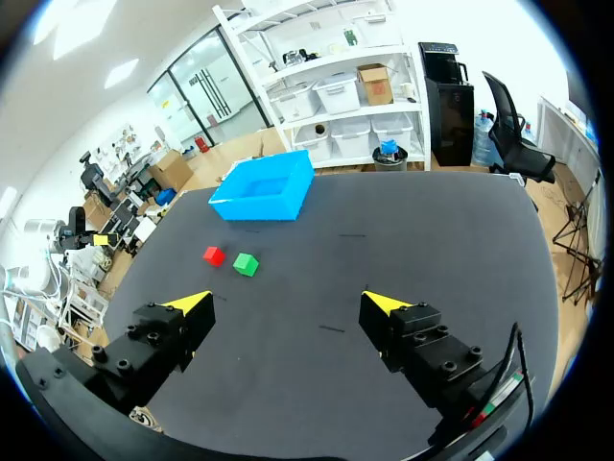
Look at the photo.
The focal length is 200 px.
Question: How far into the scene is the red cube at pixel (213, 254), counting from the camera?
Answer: Approx. 40.3 cm

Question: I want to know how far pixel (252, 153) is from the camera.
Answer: Approx. 264.7 cm

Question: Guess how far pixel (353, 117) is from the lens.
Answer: Approx. 136.5 cm

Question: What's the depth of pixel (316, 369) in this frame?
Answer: Approx. 21.4 cm

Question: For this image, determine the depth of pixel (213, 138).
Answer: Approx. 387.6 cm

